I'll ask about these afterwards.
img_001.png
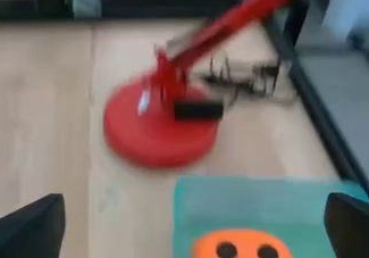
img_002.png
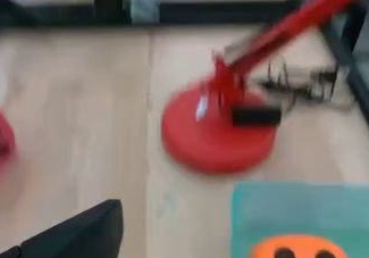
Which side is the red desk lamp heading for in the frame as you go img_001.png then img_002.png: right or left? right
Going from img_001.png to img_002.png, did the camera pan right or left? left
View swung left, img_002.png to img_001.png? no
